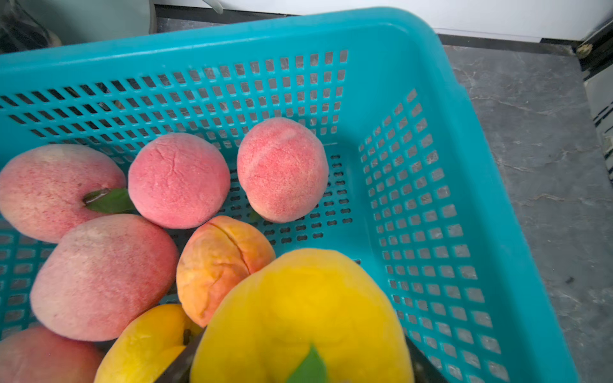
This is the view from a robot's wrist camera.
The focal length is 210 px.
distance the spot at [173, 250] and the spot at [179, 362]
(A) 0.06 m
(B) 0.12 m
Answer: B
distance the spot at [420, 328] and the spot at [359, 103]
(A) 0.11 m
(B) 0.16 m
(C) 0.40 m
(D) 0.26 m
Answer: B
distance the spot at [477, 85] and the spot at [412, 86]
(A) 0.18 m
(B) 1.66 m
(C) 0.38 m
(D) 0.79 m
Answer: A
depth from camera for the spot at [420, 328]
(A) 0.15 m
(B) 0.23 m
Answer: A
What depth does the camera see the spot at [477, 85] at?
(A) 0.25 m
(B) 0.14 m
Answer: A
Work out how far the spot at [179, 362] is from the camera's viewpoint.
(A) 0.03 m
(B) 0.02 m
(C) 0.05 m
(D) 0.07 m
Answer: D
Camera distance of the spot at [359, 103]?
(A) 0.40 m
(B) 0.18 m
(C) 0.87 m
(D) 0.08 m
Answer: B
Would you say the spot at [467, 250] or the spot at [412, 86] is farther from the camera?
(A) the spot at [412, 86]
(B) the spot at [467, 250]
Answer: A
